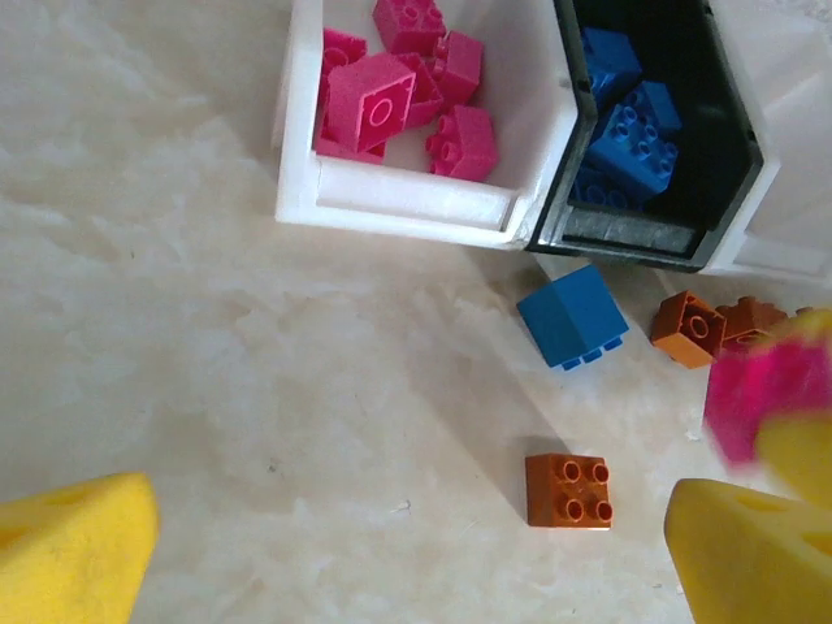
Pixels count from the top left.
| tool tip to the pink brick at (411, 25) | 27.2 cm |
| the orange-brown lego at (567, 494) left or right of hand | right |
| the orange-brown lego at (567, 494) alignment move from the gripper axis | right by 6.9 cm, down by 9.7 cm |
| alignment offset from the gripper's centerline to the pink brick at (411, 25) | left by 0.1 cm, up by 9.3 cm |
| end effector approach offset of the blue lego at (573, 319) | 15.0 cm |
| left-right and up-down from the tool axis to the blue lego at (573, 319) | right by 7.7 cm, down by 3.6 cm |
